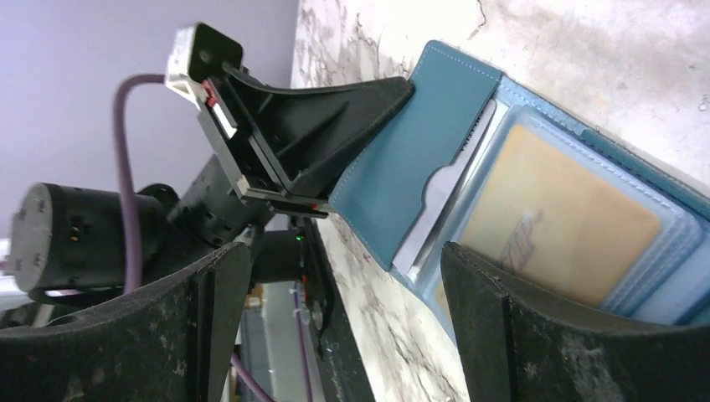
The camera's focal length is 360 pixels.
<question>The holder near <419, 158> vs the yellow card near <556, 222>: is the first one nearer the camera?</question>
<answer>Nope.</answer>
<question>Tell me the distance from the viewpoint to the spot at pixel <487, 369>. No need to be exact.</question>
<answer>~96 mm.</answer>
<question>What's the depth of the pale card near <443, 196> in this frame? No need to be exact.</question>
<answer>~158 mm.</answer>
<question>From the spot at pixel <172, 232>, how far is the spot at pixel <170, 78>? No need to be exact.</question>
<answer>~107 mm.</answer>
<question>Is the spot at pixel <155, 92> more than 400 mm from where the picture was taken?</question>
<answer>Yep.</answer>
